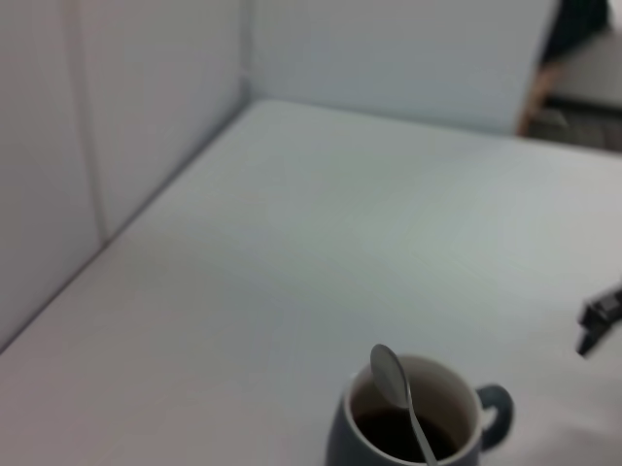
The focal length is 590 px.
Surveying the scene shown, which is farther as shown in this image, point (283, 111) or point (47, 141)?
point (283, 111)

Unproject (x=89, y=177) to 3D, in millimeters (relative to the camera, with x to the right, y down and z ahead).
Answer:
(-196, -54, 545)

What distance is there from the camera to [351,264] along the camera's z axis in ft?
1.876

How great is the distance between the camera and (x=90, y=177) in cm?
54.7

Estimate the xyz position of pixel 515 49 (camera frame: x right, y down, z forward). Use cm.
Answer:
(26.0, -23.0, 73.6)

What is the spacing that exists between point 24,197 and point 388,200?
366mm

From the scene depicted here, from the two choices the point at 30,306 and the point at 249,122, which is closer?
the point at 30,306

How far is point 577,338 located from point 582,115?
1.470 metres

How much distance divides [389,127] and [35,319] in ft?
1.639

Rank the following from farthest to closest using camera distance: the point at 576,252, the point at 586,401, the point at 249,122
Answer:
1. the point at 249,122
2. the point at 576,252
3. the point at 586,401

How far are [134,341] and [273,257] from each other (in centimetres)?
15.5

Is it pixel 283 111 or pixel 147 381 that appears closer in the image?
pixel 147 381

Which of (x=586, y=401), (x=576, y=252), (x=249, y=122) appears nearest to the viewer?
(x=586, y=401)

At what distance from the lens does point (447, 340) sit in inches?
19.55

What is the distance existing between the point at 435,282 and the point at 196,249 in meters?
0.233

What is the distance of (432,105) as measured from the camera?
0.806m

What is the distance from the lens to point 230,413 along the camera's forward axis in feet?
1.432

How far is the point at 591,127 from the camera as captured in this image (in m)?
1.747

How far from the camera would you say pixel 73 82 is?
0.489 m

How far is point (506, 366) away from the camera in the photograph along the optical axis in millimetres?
476

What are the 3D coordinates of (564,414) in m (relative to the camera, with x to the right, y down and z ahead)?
(0.192, 0.132, 0.441)

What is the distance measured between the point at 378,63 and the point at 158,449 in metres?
0.571

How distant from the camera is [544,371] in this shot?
0.473m
